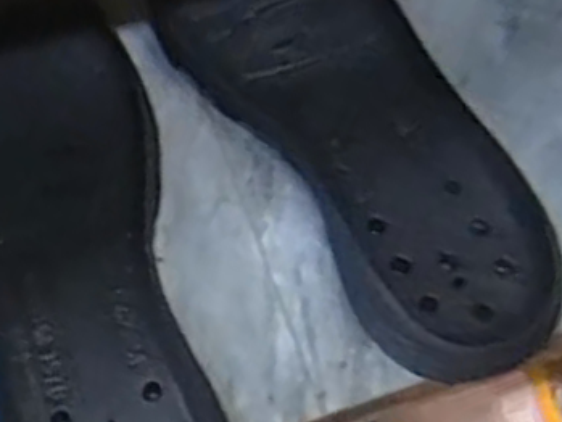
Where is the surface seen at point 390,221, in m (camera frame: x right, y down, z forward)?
(0.050, 0.005, 0.484)

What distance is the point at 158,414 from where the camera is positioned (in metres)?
0.443

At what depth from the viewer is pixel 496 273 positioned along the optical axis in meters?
0.471

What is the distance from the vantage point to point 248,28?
53.6cm

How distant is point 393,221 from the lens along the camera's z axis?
0.484m

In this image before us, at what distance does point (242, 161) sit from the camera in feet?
1.708

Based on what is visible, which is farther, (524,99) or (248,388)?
(524,99)

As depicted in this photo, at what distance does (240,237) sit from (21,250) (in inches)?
4.05

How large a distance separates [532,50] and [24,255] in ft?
0.898

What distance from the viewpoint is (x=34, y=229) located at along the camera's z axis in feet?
1.616

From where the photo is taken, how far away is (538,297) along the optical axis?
1.524 feet

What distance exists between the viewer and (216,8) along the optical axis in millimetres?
538

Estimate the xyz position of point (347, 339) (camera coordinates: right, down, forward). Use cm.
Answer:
(3.0, 5.8, 47.9)

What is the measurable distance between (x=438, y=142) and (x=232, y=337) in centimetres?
13.4

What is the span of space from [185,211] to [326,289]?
0.079 m

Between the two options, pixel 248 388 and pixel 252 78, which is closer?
pixel 248 388

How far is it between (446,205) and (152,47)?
0.177 meters

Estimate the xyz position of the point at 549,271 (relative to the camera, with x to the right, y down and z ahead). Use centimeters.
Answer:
(11.9, 2.7, 47.2)

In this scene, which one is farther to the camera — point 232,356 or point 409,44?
point 409,44

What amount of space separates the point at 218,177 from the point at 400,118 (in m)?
0.093

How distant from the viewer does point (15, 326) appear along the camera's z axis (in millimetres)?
463
